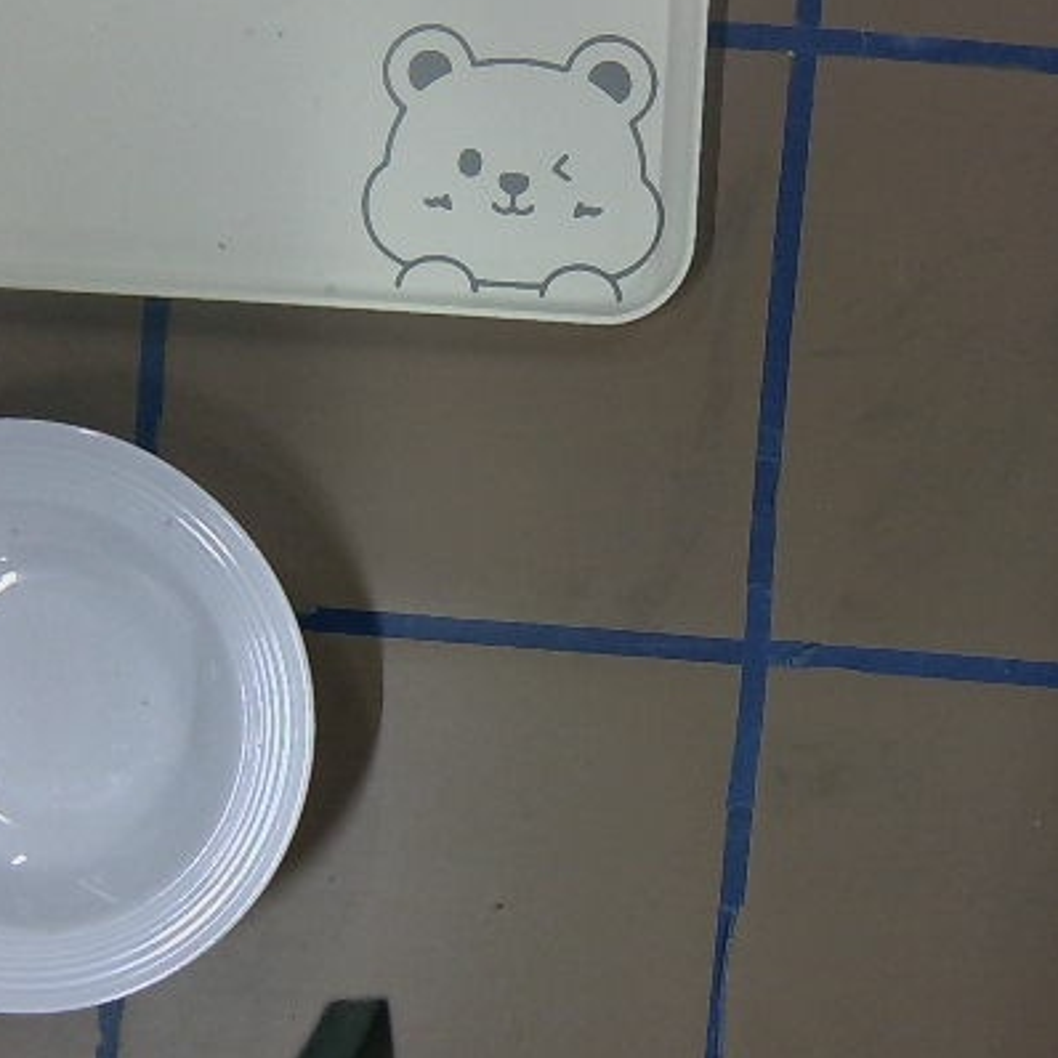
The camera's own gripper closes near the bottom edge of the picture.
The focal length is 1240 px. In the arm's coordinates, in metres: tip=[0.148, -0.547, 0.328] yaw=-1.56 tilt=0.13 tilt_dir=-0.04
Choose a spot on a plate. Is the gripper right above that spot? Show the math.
Plate: at (65, 719)
Where the gripper would land: (699, 732)
Error right in the image ≈ -0.250 m
Error up in the image ≈ 0.013 m
Image right, in the arm's axes = (cos(yaw), sin(yaw)) = (cos(-1.56), sin(-1.56)) = (0.011, -1.000)
Image up, in the arm's axes = (-sin(yaw), cos(yaw)) = (1.000, 0.011)
Move = error right * image right + error up * image up = -0.250 * (0.011, -1.000) + 0.013 * (1.000, 0.011) = (0.010, 0.250) m
Goal = tip + move = (0.148, -0.547) + (0.010, 0.250) = (0.158, -0.297) m
Length of the move = sqrt(0.010^2 + 0.250^2) = 0.250 m
Lined up (within 0.02 m)? 0.250 >= 0.02, so no
